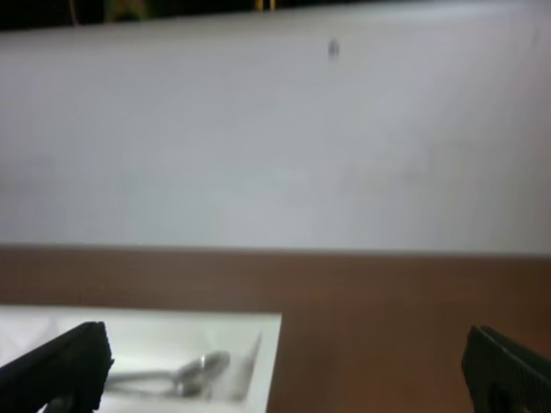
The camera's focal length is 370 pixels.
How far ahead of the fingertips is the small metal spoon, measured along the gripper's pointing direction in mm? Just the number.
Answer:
202
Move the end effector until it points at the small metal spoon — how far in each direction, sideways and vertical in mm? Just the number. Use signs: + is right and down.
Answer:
[-94, 249]
